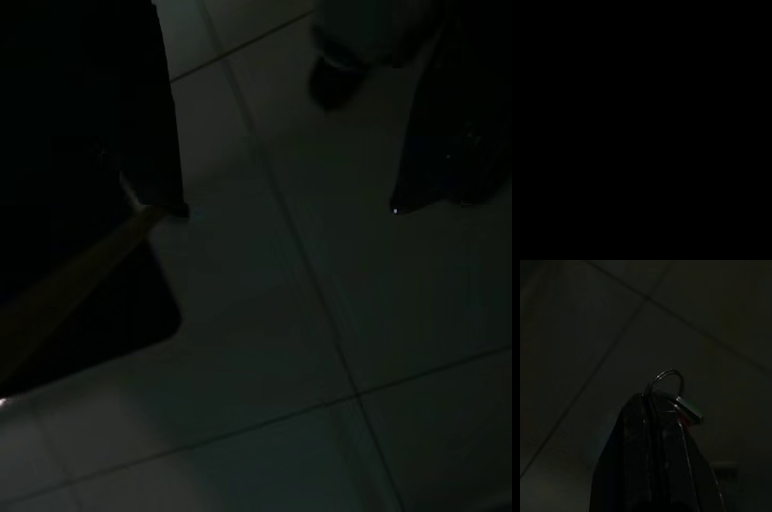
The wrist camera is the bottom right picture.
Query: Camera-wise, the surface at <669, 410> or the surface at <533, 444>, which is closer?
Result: The surface at <669, 410>.
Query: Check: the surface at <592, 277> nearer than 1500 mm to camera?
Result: Yep.
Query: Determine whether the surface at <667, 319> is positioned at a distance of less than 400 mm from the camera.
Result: Nope.
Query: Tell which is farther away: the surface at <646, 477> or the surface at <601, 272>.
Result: The surface at <601, 272>.
